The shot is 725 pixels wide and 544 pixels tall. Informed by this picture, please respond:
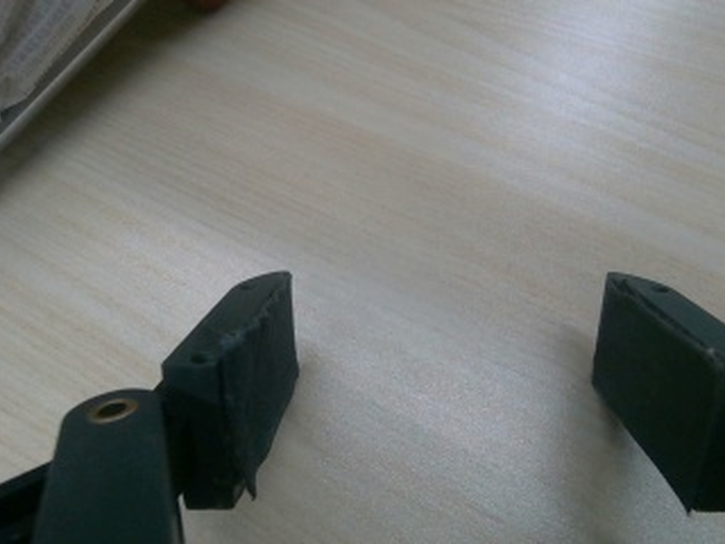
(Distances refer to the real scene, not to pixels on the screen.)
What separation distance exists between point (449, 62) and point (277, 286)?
0.107 m

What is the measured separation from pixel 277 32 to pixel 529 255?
0.372 feet

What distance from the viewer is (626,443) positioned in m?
0.096

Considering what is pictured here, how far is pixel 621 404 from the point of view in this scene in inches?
3.20

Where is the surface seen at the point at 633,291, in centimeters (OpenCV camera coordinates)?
(4.5, 0.3, 7.9)

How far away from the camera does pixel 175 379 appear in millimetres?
64

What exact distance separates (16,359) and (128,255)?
0.105 ft

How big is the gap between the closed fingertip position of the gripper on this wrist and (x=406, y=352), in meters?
0.012

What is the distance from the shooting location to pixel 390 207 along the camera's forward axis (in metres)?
0.128

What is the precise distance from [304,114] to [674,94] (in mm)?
113

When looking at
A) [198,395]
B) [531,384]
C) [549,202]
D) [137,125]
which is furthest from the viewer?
[137,125]

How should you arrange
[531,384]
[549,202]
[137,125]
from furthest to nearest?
[137,125] → [549,202] → [531,384]

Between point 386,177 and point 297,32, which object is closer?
point 386,177

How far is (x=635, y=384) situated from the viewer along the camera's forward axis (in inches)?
3.01

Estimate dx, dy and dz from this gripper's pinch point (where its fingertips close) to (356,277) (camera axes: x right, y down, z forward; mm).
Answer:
(-19, -7, 7)

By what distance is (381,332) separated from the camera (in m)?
0.111

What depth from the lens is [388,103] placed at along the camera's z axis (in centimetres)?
14.7

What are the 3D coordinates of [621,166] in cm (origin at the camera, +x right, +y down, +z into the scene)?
(7.2, -2.9, 13.1)

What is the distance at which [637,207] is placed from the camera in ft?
0.407

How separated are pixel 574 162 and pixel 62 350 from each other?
13.5cm

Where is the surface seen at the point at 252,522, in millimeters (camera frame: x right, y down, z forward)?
(-20, 47, 93)

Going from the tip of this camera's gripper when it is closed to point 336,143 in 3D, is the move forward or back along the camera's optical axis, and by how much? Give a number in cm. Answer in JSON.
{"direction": "forward", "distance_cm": 2.9}

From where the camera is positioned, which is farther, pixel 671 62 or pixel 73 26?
pixel 671 62

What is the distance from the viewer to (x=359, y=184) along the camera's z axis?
0.434 feet

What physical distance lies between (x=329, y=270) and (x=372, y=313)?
0.016 m

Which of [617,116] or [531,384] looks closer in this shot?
[531,384]

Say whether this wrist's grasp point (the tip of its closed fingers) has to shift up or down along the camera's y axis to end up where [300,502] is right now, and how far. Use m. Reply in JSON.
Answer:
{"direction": "down", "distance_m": 0.035}
